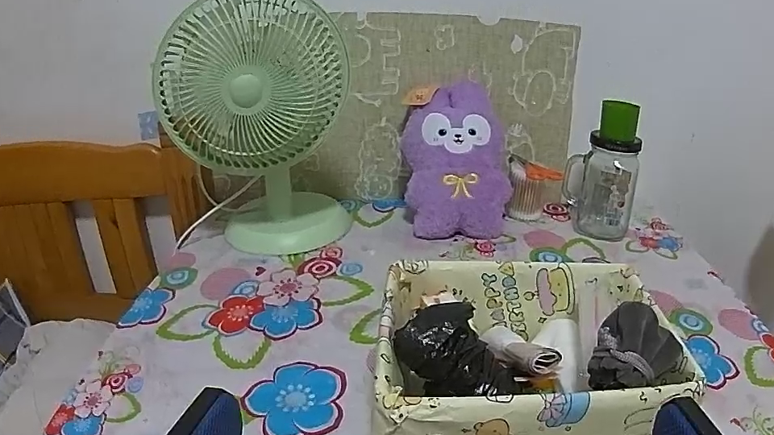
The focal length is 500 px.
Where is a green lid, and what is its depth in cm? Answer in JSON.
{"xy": [621, 115], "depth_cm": 59.7}
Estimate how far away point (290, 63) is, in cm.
46.1
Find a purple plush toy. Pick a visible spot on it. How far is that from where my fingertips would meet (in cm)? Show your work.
Where the fingertips would meet: pixel (444, 380), depth ≈ 13.1 cm
Purple plush toy: pixel (459, 188), depth ≈ 62.5 cm
Ahead = object depth - fingertip depth = 62.5 - 13.1 = 49.4 cm
Right of the fingertips ≈ 1.9 cm
Down from the fingertips ≈ -11.5 cm
Straight-line distance = √(ahead² + right² + down²) = √(49.4² + 1.9² + (-11.5)²) = 50.8 cm
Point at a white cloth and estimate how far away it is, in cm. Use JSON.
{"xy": [52, 355], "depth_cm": 48.2}
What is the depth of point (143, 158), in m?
0.662
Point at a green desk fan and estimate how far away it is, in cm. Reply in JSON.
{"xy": [253, 64], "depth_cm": 44.8}
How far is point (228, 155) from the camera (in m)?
0.499
